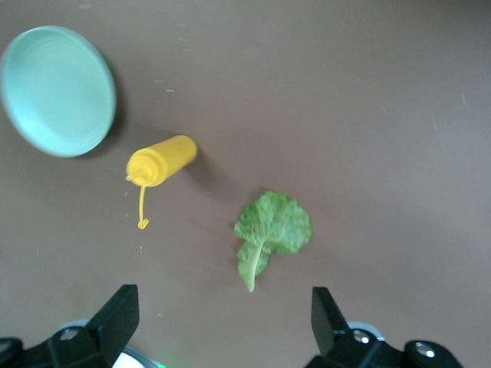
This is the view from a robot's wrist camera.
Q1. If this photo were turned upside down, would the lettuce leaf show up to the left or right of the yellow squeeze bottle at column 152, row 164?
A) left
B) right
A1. A

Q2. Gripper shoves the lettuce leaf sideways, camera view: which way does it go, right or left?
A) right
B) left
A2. A

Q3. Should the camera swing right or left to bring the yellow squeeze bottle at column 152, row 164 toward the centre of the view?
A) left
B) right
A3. A

